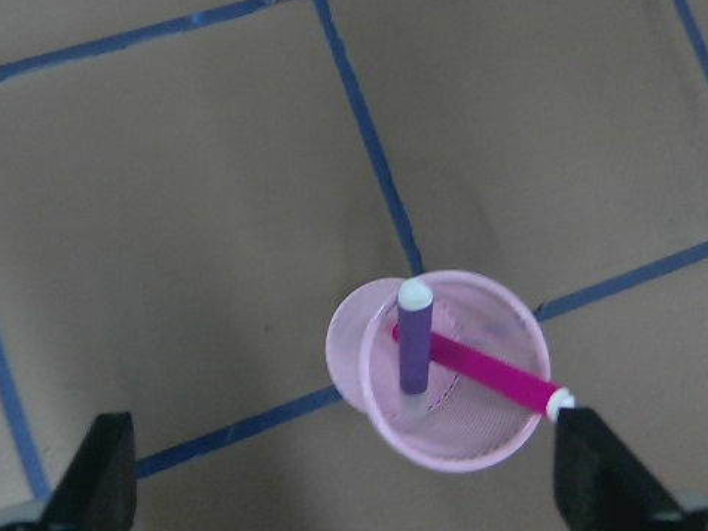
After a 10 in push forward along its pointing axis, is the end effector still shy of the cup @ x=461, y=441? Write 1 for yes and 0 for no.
0
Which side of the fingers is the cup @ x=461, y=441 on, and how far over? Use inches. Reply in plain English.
That's 2.8 in to the right.
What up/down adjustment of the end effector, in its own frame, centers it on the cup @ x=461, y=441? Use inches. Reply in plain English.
Move 3.5 in down.
